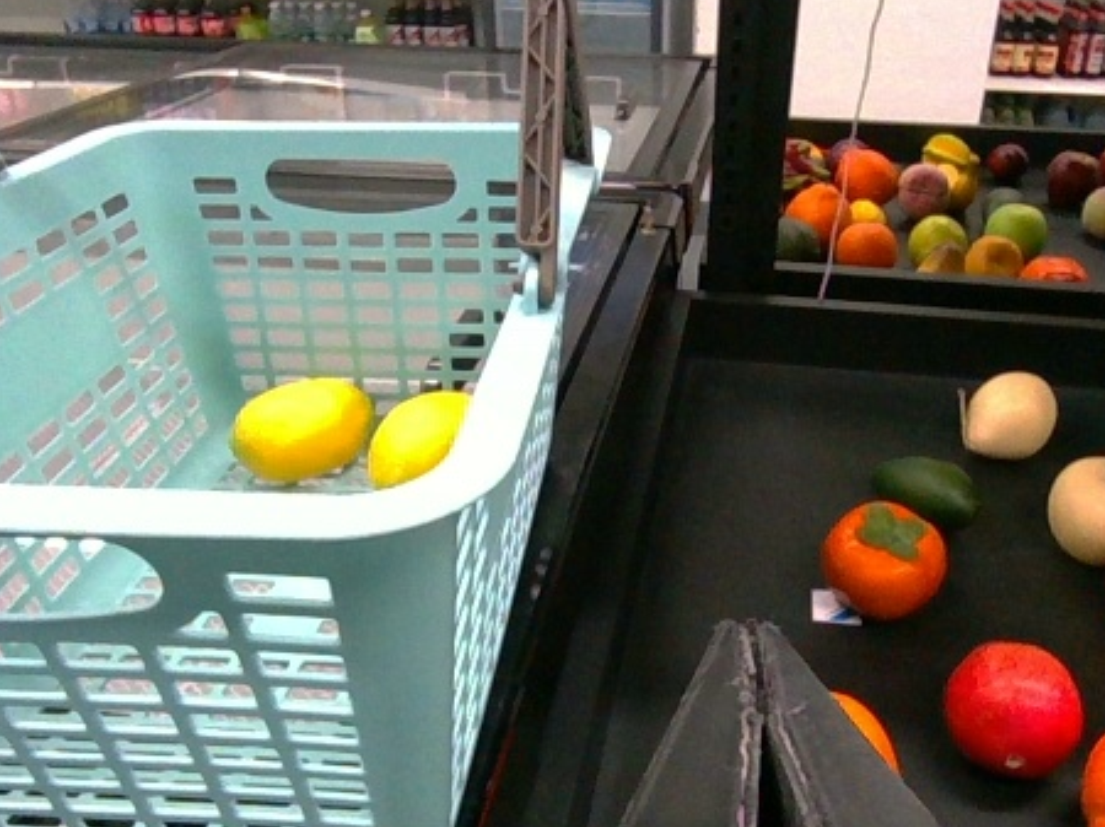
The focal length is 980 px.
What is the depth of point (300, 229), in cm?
56.2
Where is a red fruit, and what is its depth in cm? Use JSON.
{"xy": [1012, 705], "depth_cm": 55.5}
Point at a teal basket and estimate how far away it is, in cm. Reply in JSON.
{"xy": [192, 688], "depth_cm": 27.2}
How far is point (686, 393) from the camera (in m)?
0.984
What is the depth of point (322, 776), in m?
0.292
